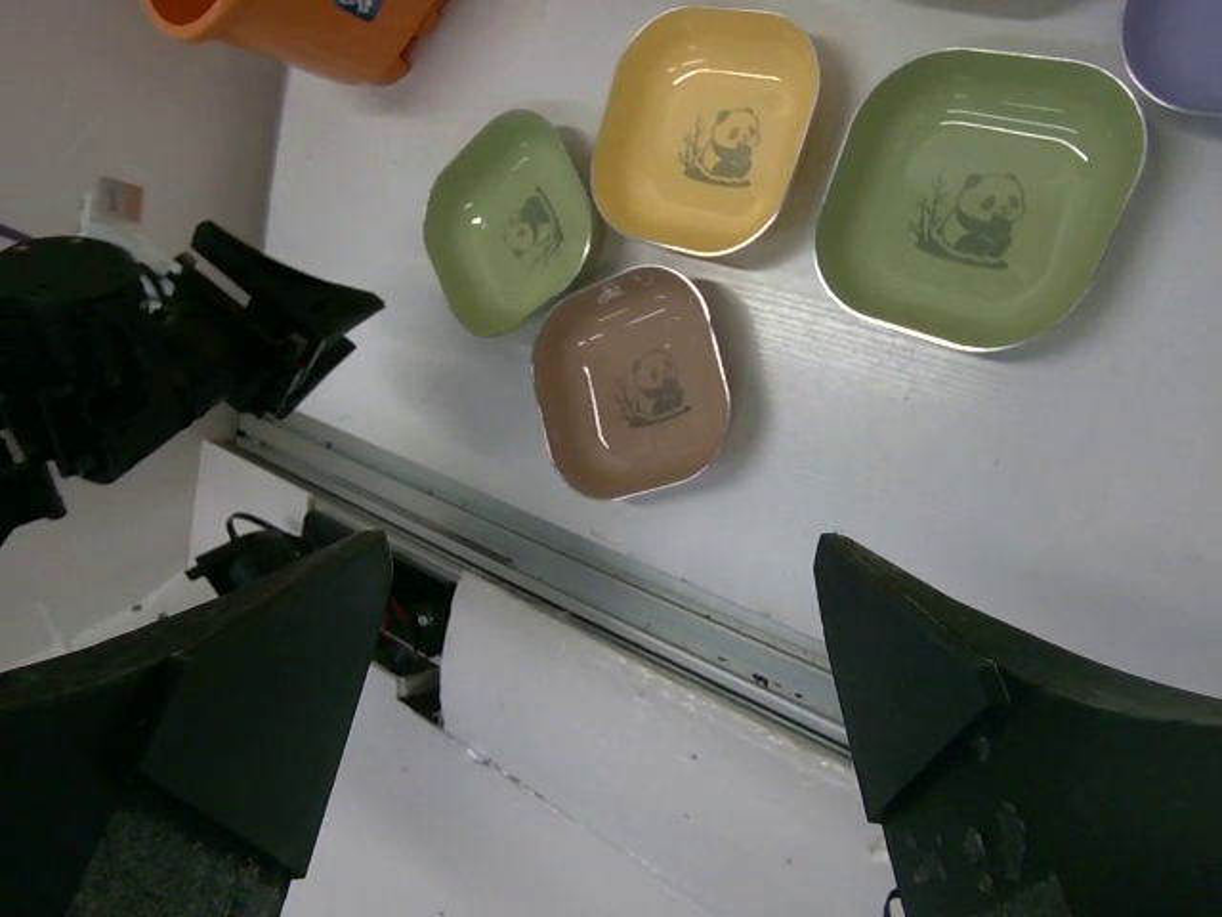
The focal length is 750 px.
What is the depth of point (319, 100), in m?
0.693
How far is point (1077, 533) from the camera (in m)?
0.389
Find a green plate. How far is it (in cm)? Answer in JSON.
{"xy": [990, 163], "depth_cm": 40.1}
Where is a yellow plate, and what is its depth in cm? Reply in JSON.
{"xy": [715, 90], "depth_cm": 48.0}
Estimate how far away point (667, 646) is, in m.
0.526
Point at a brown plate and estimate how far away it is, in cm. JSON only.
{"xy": [631, 377], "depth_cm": 52.5}
